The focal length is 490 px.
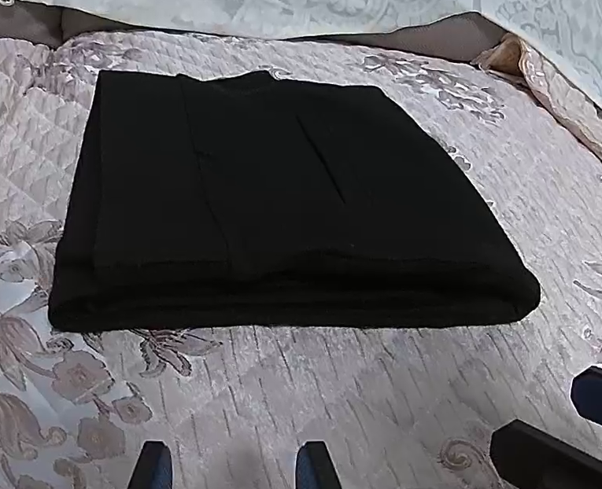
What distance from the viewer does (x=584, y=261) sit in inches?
11.07

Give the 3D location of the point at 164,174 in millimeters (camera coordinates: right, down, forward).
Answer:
(-62, -33, 217)

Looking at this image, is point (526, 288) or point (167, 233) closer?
point (167, 233)

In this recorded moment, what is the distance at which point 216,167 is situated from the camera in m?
0.230

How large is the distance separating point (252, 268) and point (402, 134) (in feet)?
0.514

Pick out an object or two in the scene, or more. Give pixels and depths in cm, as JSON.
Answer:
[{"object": "pants", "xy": [286, 206], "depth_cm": 21.3}]

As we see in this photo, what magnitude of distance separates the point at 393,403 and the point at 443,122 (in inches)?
11.19

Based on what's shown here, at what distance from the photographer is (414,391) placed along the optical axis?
180 millimetres

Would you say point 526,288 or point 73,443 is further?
point 526,288

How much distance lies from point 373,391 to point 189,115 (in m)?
0.180

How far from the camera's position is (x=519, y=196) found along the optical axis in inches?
12.60

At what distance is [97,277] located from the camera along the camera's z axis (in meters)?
0.169

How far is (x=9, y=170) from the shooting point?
0.275 m

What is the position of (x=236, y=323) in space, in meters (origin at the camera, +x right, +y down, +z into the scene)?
(-0.026, 0.031, 0.189)

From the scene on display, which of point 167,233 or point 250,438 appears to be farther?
point 167,233

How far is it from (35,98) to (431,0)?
428 millimetres

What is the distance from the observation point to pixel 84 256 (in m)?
0.178

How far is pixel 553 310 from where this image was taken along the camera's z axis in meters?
0.234
